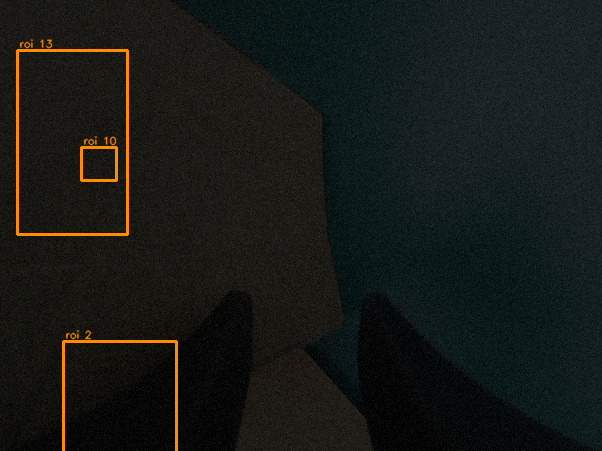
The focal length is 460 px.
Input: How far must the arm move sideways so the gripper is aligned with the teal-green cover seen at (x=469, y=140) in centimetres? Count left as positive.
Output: -7.5
